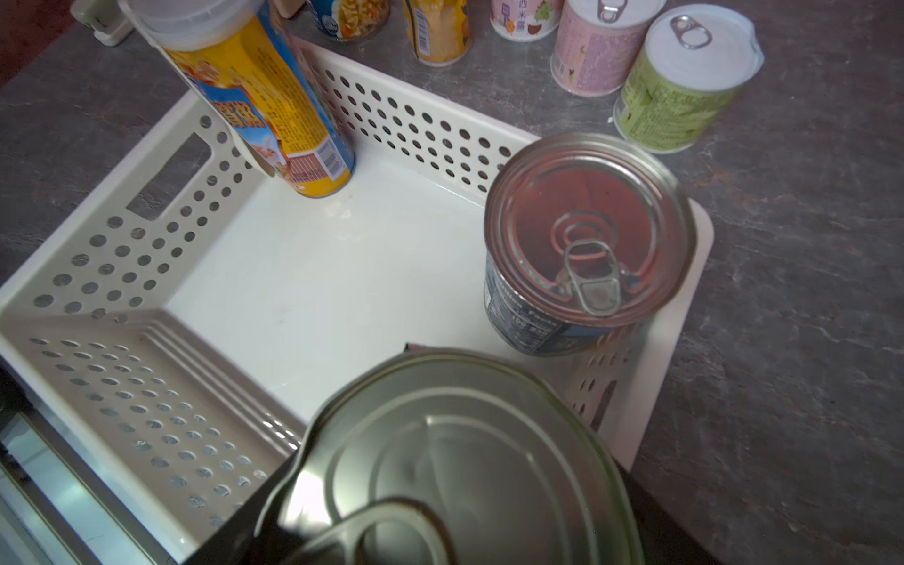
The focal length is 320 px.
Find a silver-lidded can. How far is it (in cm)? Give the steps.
Position in the image: (588, 220)
Endpoints: (486, 244), (695, 244)
Span in pixels = 695 - 486 = 209 px
Actual span ~ 8.4 cm
Depth = focal length * actual span / span in pixels = 320 * 8.4 / 209 = 12.9 cm
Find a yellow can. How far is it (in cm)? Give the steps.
Position in the image: (434, 18)
Endpoints: (407, 34), (469, 28)
Span in pixels = sqrt((469 - 407)**2 + (34 - 28)**2) = 62 px
Actual span ~ 6.0 cm
Depth = focal length * actual span / span in pixels = 320 * 6.0 / 62 = 31.0 cm
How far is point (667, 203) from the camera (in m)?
0.134
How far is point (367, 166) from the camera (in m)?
0.290
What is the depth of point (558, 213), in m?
0.142
